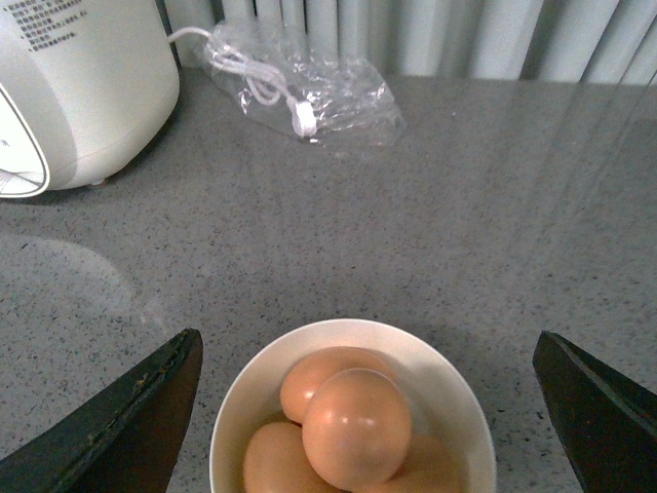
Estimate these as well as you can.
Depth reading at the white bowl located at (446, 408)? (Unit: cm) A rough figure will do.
19cm

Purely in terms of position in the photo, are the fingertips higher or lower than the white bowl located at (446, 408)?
Higher

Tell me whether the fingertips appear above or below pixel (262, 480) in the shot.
Above

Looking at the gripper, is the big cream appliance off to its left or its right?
Left

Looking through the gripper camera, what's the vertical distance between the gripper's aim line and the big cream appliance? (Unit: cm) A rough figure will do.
Up 4cm

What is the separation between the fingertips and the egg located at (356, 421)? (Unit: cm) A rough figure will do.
6cm

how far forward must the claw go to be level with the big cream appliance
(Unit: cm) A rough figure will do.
23cm

